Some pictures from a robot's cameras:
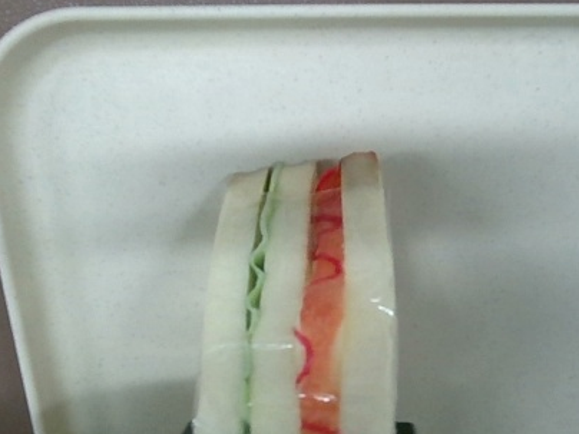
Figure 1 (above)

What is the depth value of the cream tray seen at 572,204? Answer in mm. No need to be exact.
It's 178 millimetres away.
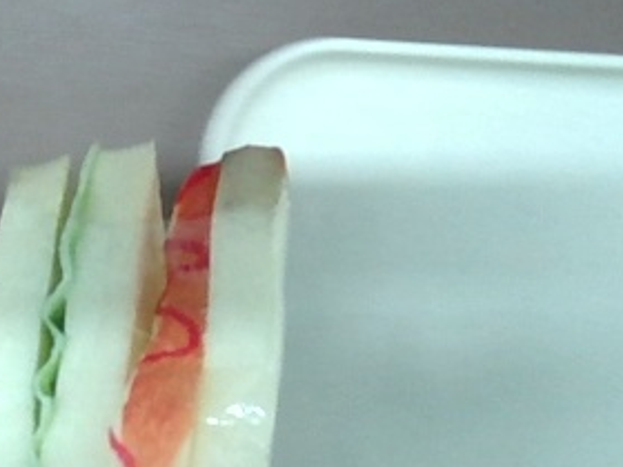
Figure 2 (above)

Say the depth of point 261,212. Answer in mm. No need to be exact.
It's about 155 millimetres away.
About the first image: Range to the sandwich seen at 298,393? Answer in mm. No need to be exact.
Roughly 123 millimetres from the viewpoint.
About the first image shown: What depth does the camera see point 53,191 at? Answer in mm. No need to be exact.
Estimated at 178 millimetres.
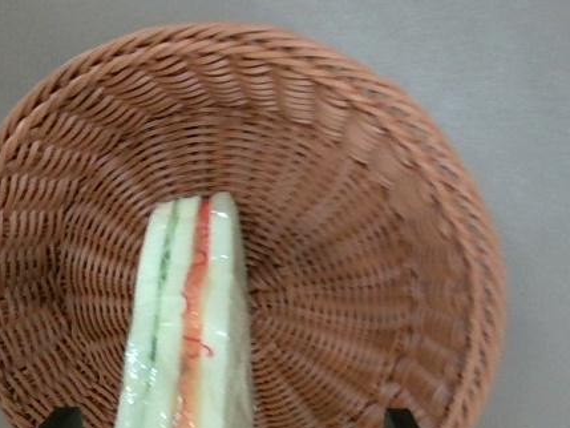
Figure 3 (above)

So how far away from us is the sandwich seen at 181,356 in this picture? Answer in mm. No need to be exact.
Close to 231 millimetres.
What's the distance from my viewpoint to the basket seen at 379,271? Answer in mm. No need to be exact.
That's 295 millimetres.
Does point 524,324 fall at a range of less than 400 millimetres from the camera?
yes
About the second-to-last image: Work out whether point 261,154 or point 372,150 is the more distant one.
Point 372,150.
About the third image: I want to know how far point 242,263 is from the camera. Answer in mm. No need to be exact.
Its depth is about 281 millimetres.
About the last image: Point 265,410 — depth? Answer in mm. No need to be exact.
The depth is 321 millimetres.
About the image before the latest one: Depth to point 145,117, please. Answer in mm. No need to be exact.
The depth is 245 millimetres.
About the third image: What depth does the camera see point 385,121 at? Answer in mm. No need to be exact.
Roughly 236 millimetres.
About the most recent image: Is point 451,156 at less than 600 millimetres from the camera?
yes
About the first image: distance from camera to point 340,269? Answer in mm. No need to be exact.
It's 136 millimetres away.
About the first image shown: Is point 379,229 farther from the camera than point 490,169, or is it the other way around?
Point 490,169 sits farther back.
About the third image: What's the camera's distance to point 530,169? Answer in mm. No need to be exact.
288 millimetres, roughly.
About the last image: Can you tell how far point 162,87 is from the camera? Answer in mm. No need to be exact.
That's 269 millimetres.
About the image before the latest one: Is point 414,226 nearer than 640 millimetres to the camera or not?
yes
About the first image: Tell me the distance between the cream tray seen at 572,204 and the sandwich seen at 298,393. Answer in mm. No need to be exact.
I get 116 millimetres.
